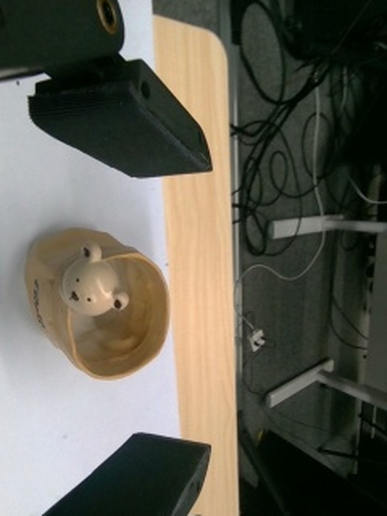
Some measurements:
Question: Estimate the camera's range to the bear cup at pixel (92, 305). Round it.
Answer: Roughly 16 centimetres from the viewpoint.

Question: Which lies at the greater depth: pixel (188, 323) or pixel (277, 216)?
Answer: Pixel (277, 216) is farther.

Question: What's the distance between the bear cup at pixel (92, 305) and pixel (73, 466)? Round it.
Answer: They're about 19 centimetres apart.

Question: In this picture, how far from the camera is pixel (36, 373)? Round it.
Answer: It's 25 centimetres away.

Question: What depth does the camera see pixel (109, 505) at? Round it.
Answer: 8 centimetres from the camera.

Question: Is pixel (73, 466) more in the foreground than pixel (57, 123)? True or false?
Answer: False

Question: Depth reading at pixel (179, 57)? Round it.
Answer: Somewhere near 32 centimetres.

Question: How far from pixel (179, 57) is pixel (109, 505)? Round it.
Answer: Straight line: 34 centimetres.

